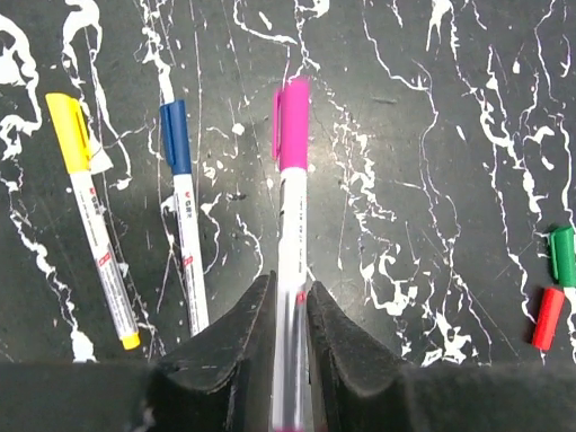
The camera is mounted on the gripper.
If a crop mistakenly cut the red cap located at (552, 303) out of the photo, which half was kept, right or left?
Left
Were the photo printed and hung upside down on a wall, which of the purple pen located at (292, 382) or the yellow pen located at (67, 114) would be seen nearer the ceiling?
The purple pen
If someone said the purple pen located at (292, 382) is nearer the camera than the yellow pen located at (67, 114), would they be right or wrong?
Right
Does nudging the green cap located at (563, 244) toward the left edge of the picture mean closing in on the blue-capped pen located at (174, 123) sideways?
Yes
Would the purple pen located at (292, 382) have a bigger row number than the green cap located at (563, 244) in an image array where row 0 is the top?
Yes
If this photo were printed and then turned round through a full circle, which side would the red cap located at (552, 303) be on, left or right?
Right
